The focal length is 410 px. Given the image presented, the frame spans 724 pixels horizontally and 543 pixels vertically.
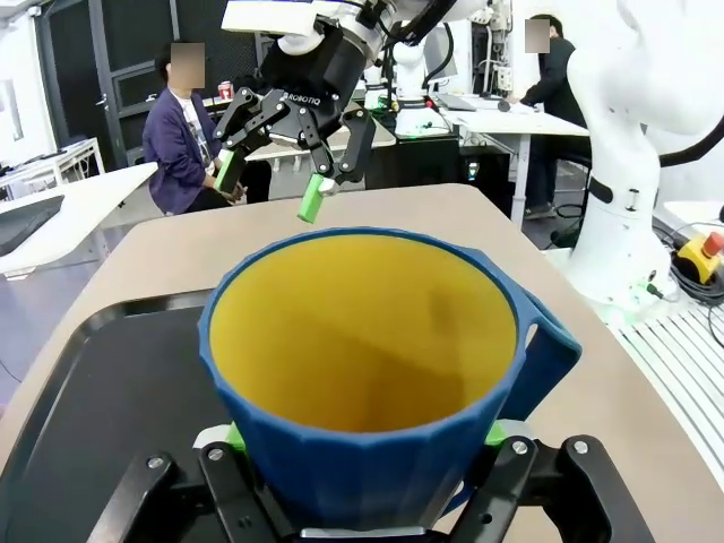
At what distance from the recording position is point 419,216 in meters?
0.575

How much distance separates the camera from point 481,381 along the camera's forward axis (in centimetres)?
11.0

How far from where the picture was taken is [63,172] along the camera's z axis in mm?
3073

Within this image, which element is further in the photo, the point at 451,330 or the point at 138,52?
the point at 138,52

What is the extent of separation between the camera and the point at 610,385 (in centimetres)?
28.2

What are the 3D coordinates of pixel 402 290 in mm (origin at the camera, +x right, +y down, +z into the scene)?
(13, 3, 127)

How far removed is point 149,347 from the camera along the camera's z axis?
0.359 m

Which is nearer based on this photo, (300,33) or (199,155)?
(300,33)

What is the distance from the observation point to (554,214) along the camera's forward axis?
103.55 inches

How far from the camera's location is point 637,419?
0.815ft

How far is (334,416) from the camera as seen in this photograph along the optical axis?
0.489ft

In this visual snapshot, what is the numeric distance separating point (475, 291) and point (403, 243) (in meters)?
0.026

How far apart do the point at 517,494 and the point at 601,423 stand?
0.231 metres

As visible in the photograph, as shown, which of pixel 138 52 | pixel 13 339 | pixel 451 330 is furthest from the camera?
pixel 138 52

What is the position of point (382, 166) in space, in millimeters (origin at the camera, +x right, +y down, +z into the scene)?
(89, -459, 1631)

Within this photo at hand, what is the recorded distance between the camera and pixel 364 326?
5.32 inches

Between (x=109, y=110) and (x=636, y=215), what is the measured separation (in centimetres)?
504.4

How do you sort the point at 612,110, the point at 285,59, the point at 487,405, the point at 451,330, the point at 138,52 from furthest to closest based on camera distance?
the point at 138,52
the point at 612,110
the point at 285,59
the point at 451,330
the point at 487,405

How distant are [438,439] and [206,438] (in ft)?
0.223

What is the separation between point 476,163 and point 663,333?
2.145 meters

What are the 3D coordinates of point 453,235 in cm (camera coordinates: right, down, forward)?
(11.8, -5.6, 51.7)

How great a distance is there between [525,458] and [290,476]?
57 mm

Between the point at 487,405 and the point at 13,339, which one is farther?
the point at 13,339
